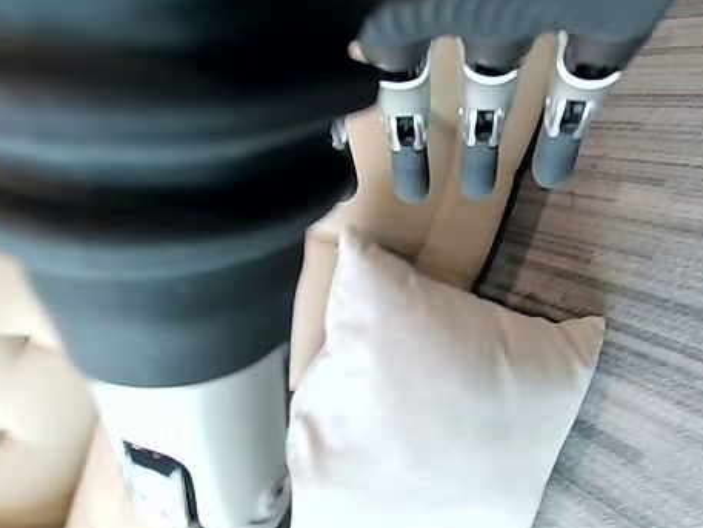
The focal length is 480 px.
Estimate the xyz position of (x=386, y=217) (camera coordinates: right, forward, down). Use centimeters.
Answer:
(4.5, 60.1, -5.6)

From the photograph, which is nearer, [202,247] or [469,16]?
[202,247]

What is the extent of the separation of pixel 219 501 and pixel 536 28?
0.304ft

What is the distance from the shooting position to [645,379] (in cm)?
56.4

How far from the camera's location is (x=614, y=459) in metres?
0.569

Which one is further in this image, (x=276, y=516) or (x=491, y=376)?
(x=491, y=376)

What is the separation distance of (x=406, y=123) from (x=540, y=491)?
0.628 m

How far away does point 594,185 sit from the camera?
662 mm

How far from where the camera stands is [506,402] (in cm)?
56.1

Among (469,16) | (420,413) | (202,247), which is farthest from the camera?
(420,413)

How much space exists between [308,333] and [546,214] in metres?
0.397

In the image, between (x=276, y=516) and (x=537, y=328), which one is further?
(x=537, y=328)

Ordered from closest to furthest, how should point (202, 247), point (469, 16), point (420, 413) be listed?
point (202, 247) < point (469, 16) < point (420, 413)

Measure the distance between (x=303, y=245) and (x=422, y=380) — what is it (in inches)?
19.24

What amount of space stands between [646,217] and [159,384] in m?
0.680

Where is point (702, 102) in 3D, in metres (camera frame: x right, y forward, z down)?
(0.434, 0.587, -0.199)

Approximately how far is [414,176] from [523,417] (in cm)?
49.6

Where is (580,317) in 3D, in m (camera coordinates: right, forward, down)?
(0.308, 0.631, 0.072)

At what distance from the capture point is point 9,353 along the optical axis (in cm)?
92.3

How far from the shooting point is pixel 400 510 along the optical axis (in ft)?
1.853

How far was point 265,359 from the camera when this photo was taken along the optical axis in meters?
0.070

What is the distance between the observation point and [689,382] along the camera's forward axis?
53.5cm

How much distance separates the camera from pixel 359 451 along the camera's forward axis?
1.788 feet
